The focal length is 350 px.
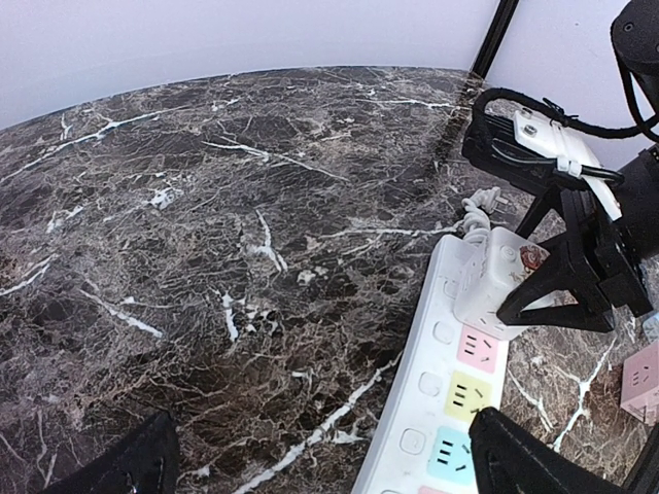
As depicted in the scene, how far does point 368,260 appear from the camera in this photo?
309mm

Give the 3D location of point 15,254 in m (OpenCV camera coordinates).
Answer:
(-0.284, 0.006, 0.244)

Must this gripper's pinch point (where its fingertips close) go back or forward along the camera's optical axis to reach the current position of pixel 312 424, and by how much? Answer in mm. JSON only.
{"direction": "forward", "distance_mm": 124}

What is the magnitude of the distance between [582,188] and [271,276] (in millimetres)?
231

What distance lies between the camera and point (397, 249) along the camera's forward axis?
0.324 meters

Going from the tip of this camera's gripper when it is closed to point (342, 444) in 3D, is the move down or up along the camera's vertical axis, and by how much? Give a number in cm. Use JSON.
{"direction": "down", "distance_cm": 7.6}

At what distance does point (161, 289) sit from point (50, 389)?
0.392ft

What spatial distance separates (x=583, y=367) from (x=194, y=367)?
35.5 cm

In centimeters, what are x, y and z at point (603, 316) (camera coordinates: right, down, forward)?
(16.3, 3.9, 15.6)

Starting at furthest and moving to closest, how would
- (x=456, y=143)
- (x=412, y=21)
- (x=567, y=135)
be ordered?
(x=412, y=21)
(x=456, y=143)
(x=567, y=135)

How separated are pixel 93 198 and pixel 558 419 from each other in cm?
48.4

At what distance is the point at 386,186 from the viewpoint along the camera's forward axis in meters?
0.376

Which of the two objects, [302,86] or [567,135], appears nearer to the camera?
[567,135]

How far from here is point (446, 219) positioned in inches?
14.20

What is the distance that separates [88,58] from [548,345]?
66.4cm

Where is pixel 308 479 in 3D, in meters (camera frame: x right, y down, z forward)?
(-0.008, 0.147, 0.193)

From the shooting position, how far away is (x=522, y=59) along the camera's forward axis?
0.647m

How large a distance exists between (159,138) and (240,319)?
0.248 meters

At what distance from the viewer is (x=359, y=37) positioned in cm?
56.3

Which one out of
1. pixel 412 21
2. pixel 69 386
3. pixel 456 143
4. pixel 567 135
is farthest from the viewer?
pixel 412 21

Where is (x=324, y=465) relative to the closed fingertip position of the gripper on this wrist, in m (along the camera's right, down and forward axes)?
(0.000, 0.087, 0.108)

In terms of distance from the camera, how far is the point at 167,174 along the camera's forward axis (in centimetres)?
33.5

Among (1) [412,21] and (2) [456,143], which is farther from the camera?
(1) [412,21]

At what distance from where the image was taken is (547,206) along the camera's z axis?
0.705 feet

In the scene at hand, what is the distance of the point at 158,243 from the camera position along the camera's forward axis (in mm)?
283

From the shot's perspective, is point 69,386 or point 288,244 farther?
point 288,244

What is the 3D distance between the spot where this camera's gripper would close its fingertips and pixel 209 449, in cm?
14.6
